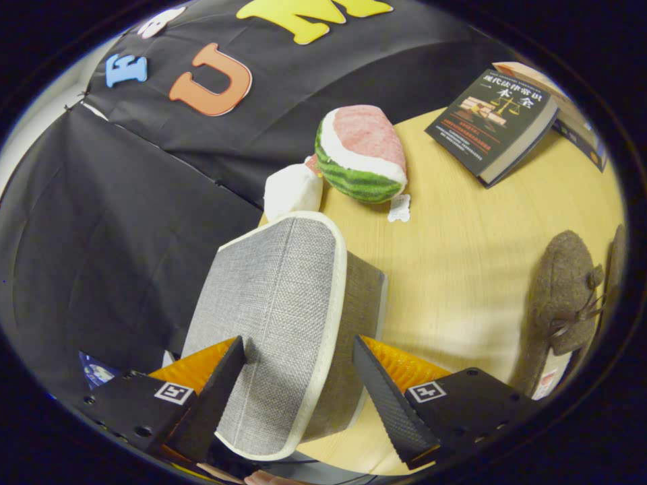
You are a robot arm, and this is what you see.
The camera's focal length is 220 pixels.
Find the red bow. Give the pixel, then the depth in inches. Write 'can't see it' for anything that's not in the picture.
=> can't see it
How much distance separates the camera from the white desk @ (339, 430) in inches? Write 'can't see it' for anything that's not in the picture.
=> can't see it
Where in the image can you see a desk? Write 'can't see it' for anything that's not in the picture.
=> (461, 256)
